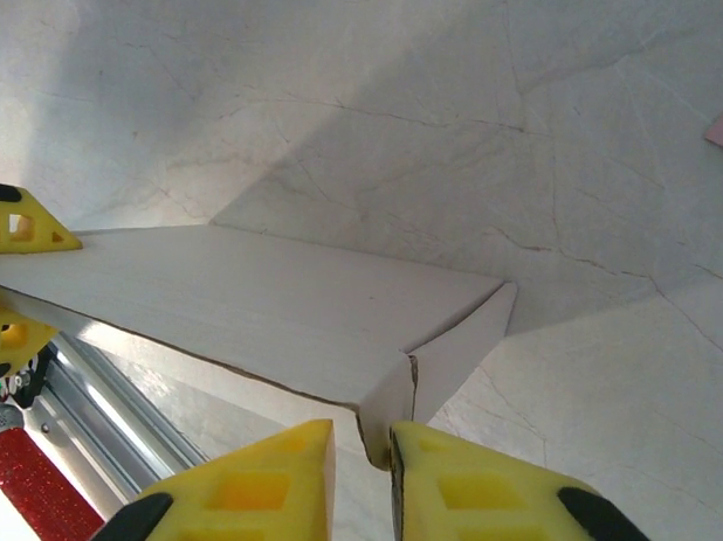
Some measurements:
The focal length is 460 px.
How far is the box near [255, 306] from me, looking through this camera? I'd say 13.4 cm.
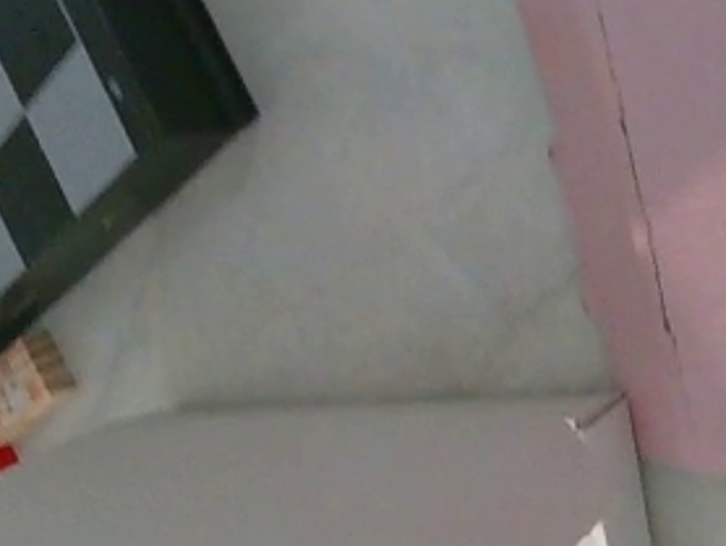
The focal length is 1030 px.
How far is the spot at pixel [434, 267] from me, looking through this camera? I'd say 31.2 cm.
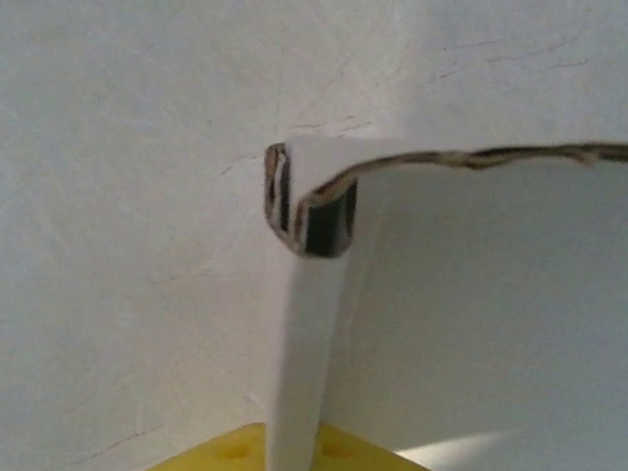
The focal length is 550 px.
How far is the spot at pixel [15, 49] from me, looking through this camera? I'd say 12.2 cm.
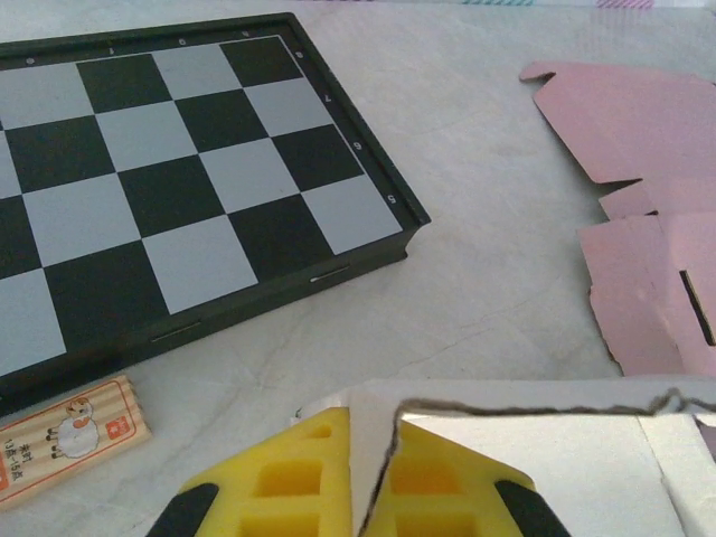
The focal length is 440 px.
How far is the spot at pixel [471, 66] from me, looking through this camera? I'd say 38.0 cm.
